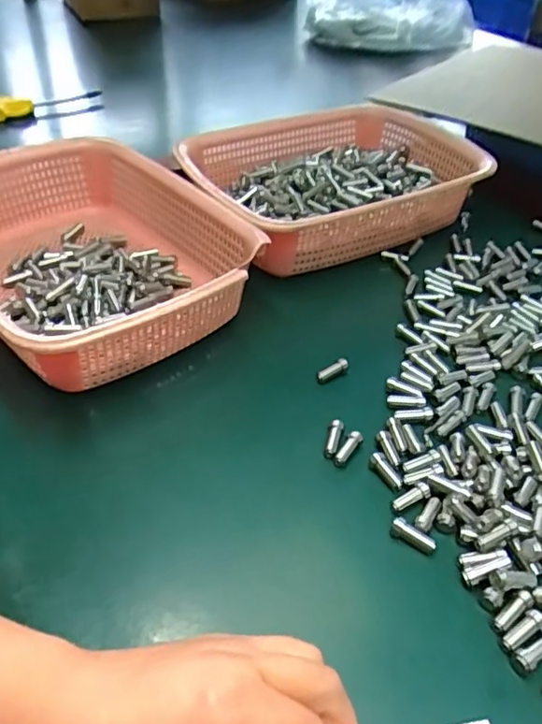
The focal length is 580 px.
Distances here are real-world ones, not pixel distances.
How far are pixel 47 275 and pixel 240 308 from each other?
0.596ft

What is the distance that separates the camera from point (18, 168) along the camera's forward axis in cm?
55.5

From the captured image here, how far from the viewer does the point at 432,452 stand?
0.383 m

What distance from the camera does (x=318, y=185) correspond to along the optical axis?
1.840ft

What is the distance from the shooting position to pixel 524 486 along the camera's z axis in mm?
364

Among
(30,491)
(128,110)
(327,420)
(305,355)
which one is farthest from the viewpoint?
(128,110)

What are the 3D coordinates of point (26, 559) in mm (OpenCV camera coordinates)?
(-138, 111, 326)

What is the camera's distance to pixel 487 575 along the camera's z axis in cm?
31.7

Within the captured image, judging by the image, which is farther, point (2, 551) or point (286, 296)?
point (286, 296)

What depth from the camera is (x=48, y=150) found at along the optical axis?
0.568 m

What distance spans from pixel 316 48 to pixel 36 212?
706mm

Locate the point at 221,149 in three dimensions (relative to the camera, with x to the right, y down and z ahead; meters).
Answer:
(-0.053, -0.224, 0.610)

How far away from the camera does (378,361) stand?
0.448 metres

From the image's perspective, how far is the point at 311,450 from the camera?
0.387 m

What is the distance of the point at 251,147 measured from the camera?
626mm

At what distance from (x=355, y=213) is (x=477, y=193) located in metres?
0.231

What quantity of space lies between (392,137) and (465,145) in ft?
0.376

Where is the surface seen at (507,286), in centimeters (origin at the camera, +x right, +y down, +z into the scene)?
(21.7, -6.9, 52.9)

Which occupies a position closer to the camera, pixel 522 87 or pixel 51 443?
pixel 51 443

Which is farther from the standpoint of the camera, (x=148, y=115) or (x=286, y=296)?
(x=148, y=115)

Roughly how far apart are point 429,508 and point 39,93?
1142 mm

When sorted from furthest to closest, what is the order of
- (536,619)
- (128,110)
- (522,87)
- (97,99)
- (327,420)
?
1. (128,110)
2. (97,99)
3. (522,87)
4. (327,420)
5. (536,619)

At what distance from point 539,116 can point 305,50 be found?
0.526 metres
